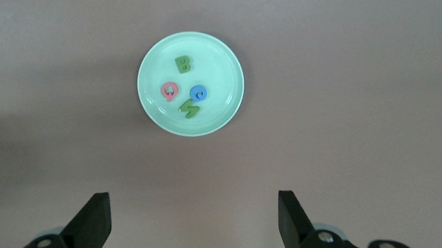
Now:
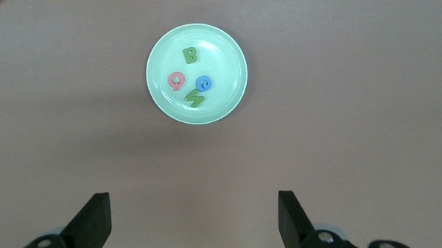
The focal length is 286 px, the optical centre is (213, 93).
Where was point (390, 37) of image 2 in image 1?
[393, 40]
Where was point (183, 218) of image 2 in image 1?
[182, 226]
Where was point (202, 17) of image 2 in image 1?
[194, 23]
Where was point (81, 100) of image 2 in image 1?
[70, 113]
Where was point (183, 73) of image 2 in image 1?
[177, 83]
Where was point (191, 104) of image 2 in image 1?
[186, 115]
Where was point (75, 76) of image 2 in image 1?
[63, 89]
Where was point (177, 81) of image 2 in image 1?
[171, 91]
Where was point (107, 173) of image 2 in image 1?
[102, 185]
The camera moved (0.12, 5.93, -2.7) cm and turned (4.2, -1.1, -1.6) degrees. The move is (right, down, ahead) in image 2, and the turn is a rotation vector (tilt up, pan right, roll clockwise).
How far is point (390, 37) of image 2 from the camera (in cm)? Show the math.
Same point in image 1: (393, 40)
Lens distortion: small
Without the rotation = (393, 40) rotated by (-4.2, 1.1, 1.6) degrees = (400, 66)
Shift in y = 66 - 37 = 29 px
Pixels from centre = 66 - 93 = -27 px
Depth = (focal length * move down - pixels from centre * move ahead) / shift = (286 * 5.93 - (-27) * (-2.7)) / 29 = (1695.98 - 72.9) / 29 = 1623.08 / 29 = 56.0 cm
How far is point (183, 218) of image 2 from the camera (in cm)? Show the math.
Same point in image 1: (182, 226)
Lens distortion: small
Without the rotation = (182, 226) rotated by (-4.2, 1.1, 1.6) degrees = (182, 251)
Shift in y = 251 - 218 = 33 px
Pixels from centre = 251 - 93 = 158 px
Depth = (focal length * move down - pixels from centre * move ahead) / shift = (286 * 5.93 - 158 * (-2.7)) / 33 = (1695.98 - (-426.6)) / 33 = 2122.58 / 33 = 64.3 cm
